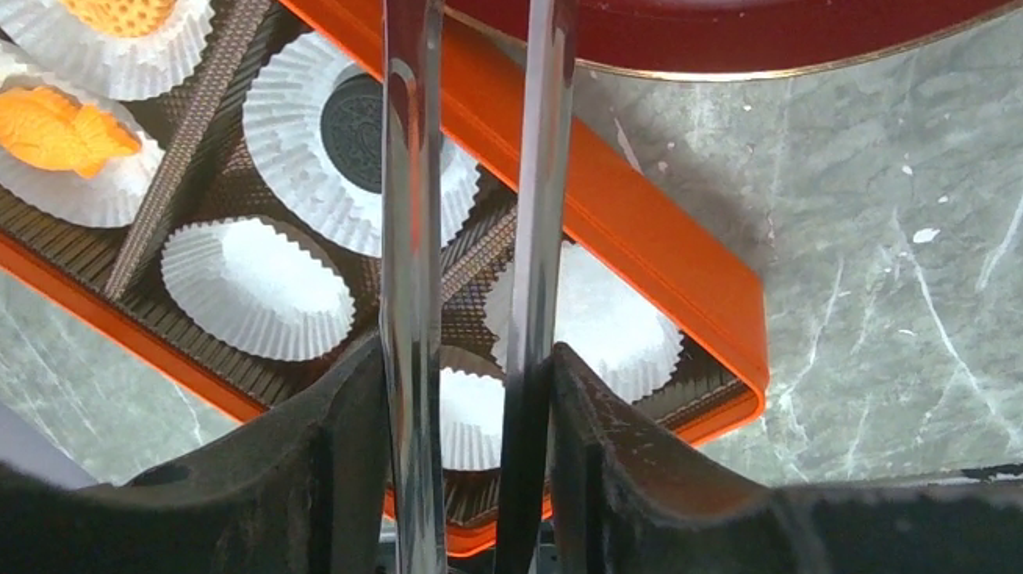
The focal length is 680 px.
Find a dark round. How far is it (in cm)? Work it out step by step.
Location: (351, 113)
Opposite edges: (351, 78), (351, 180)
Size in the image = 180 − 78 = 102 px
Physical size ≈ 4.0 cm
Distance from the camera = focal length × physical size / size in the image = 680 × 4.0 / 102 = 26.7 cm
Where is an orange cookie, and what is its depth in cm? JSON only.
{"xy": [64, 136], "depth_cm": 28.9}
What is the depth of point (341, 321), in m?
0.32
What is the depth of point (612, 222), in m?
0.22
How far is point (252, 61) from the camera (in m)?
0.22
